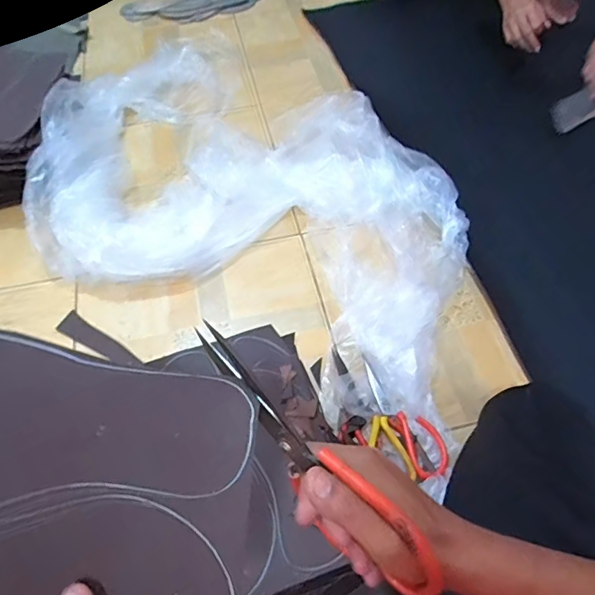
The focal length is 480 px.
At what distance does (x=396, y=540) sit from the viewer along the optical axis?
272 mm

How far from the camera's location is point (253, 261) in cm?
85.5

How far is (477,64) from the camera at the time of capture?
119.3 cm

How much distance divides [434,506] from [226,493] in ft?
0.883

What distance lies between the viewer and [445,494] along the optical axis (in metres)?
0.561

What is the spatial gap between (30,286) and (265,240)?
1.361 feet

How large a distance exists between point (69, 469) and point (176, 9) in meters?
1.399

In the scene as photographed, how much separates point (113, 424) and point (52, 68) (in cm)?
93.2

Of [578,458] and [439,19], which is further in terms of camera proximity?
[439,19]

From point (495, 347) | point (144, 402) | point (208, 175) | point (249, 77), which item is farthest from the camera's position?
point (249, 77)

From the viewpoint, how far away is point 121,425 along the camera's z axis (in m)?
0.285

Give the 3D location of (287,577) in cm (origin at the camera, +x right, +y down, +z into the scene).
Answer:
(-1.1, 29.4, 50.1)

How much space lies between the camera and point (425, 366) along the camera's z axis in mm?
688

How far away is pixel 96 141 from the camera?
943 mm

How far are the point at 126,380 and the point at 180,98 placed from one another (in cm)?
94.8

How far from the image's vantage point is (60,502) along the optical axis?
0.260 meters

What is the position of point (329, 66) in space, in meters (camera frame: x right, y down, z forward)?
(0.078, -0.568, 1.175)

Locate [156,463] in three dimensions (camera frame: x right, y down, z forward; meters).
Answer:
(-0.085, 0.100, 0.287)

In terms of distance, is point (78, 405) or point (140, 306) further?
point (140, 306)

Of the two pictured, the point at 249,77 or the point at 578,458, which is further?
the point at 249,77

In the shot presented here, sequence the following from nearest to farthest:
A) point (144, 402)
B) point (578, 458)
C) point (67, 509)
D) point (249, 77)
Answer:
1. point (67, 509)
2. point (144, 402)
3. point (578, 458)
4. point (249, 77)

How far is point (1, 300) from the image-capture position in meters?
0.789

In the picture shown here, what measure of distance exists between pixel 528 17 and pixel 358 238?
66.7 cm
